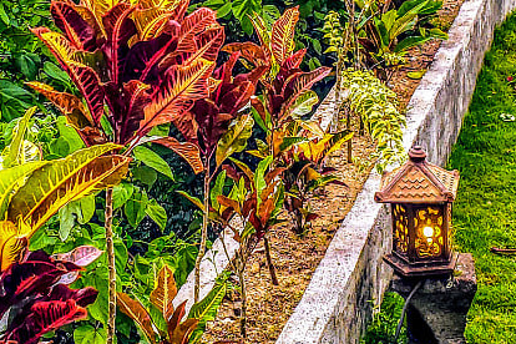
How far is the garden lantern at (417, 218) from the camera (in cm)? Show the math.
Edges: (417, 145), (411, 276)
True size ~ 38.3 cm
Apparent size = sqrt((417 - 411)**2 + (276 - 145)**2) = 131 px
Focal length ~ 950 px
Distance from the camera = focal length * true size / apparent size = 950 * 38.3 / 131 = 277.7 cm
